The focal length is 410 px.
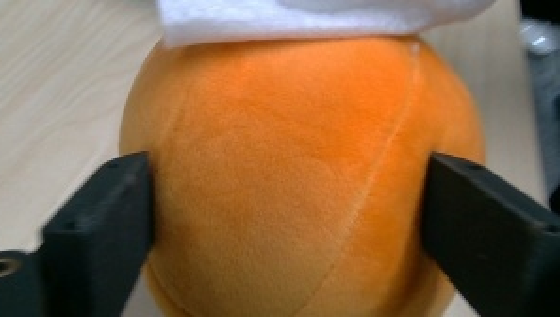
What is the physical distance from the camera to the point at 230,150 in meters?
0.08

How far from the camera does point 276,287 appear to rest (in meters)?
0.08

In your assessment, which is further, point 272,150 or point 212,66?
point 212,66

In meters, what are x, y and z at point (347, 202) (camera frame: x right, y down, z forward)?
(0.012, 0.008, 0.078)

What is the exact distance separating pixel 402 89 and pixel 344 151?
0.068 feet

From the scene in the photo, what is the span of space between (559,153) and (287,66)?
1.39 meters

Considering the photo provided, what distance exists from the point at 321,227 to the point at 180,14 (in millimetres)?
61

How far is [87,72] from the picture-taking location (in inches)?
9.17

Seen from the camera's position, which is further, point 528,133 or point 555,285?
point 528,133

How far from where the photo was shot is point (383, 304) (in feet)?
0.28

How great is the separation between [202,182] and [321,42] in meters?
0.05

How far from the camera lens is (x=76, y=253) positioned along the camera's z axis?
6.1 centimetres

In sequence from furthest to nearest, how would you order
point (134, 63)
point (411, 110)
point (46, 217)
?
point (134, 63)
point (46, 217)
point (411, 110)

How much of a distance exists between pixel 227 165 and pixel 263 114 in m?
0.01

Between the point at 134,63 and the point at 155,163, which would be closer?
the point at 155,163

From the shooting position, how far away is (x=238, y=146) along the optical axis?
0.08 m

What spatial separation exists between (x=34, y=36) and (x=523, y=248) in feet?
0.91

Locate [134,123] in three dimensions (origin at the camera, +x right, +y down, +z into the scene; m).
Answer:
(-0.036, -0.009, 0.097)

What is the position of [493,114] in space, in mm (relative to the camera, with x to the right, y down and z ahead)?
(133, -28, 265)

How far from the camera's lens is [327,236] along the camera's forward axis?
0.253ft

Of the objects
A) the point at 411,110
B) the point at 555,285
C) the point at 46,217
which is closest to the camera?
the point at 555,285

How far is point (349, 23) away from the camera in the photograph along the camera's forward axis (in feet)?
0.34

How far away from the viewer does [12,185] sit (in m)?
0.18
